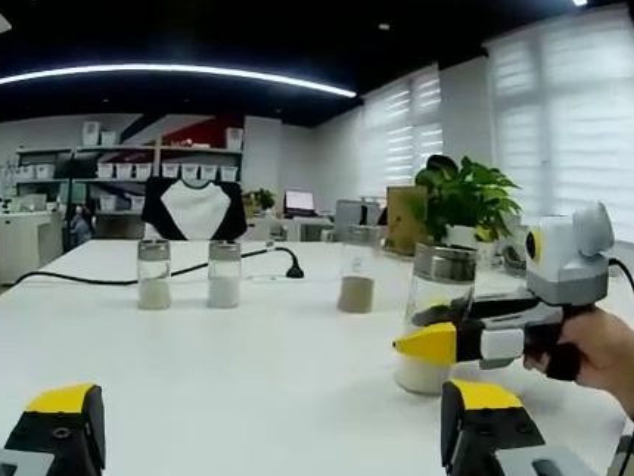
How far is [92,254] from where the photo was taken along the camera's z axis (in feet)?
2.153

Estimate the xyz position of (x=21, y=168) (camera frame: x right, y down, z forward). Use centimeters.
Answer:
(-471.8, -123.5, 321.3)

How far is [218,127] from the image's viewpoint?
4.813 meters

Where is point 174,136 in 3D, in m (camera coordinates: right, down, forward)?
(-2.298, -1.719, 4.547)

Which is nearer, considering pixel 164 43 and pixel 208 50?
pixel 164 43

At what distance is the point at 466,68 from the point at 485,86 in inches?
12.47

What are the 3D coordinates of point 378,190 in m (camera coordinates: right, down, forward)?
(0.804, -0.613, 3.970)

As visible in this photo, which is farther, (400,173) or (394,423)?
(400,173)

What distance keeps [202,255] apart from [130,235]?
4236mm

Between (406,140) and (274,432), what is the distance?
3.721 m

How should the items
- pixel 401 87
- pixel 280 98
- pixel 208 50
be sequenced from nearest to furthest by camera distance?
pixel 208 50
pixel 401 87
pixel 280 98

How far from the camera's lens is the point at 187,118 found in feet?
15.162

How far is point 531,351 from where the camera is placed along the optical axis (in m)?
0.166

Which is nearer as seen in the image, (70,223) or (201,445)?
(201,445)

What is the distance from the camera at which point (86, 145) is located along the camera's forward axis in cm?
370.9

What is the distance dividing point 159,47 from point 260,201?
2292 mm

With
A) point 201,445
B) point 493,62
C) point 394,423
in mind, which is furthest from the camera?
point 493,62

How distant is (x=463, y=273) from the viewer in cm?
21.6

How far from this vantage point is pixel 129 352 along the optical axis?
9.33 inches

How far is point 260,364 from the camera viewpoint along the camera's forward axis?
0.261m

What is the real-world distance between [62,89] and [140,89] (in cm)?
135.6

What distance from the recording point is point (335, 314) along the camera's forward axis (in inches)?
16.37

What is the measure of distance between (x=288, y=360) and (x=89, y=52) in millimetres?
4149
